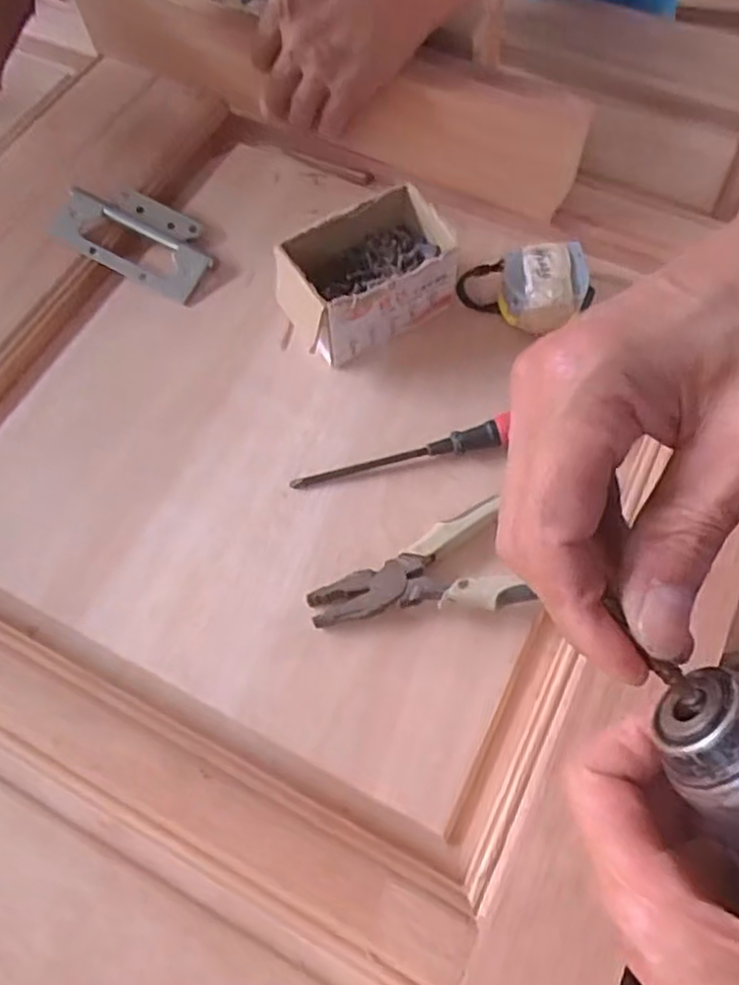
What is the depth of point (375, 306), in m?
0.476
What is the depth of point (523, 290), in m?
0.499
